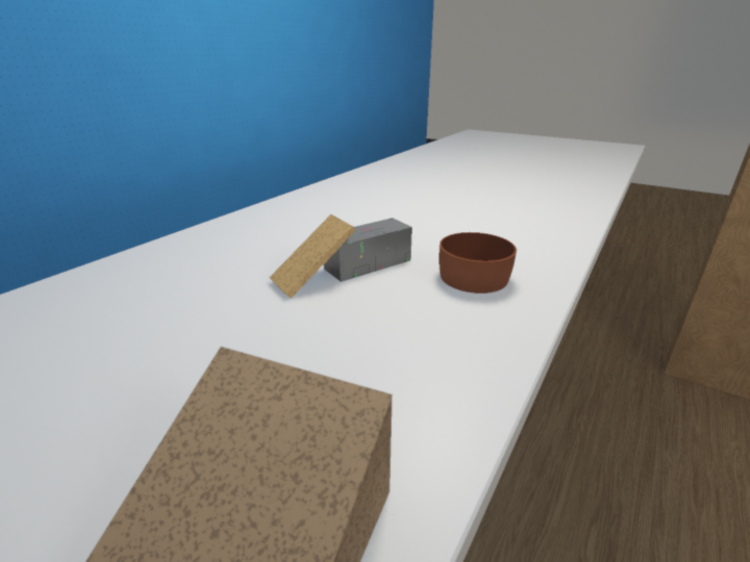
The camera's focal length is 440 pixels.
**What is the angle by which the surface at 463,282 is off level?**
81°

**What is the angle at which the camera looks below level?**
28°

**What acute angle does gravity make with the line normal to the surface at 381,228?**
1°

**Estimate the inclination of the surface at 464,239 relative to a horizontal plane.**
89°

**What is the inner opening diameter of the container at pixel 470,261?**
3 inches

